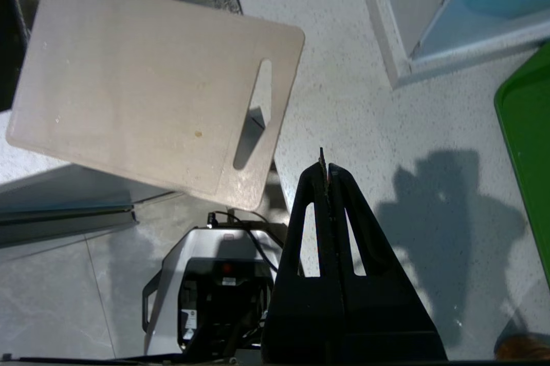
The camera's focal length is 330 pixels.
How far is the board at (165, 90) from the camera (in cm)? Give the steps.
Physical size ≈ 37.7 cm
Opposite edges: (26, 53), (282, 121)
Size in the image = sqrt((282 - 26)^2 + (121 - 53)^2) = 265 px
Depth = focal length * physical size / size in the image = 330 * 37.7 / 265 = 46.9 cm
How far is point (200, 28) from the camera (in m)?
0.443
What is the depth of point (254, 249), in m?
1.090
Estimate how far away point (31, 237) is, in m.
0.879
